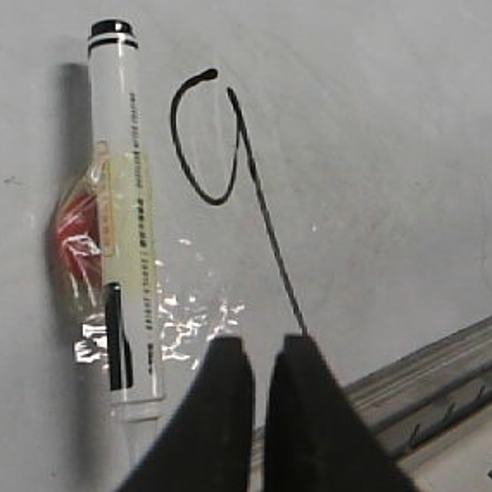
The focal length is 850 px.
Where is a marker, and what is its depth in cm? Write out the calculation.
Location: (121, 180)
Edge pixels: (101, 243), (152, 239)
Size in the image = √((152 − 101)² + (243 − 239)²) = 51 px
Real size ≈ 1.5 cm
Distance from the camera = focal length × real size ÷ size in the image = 850 × 1.5 ÷ 51 = 25.0 cm
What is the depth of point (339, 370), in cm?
32.6
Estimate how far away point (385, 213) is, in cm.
36.9
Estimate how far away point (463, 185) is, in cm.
42.0
